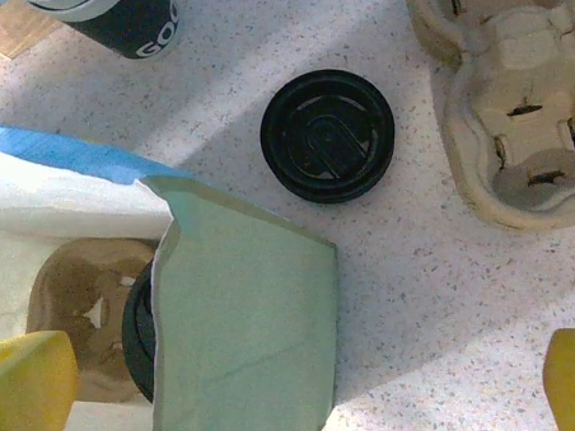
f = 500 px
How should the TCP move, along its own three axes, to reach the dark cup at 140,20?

left 12.0 centimetres, then up 1.1 centimetres, then forward 30.6 centimetres

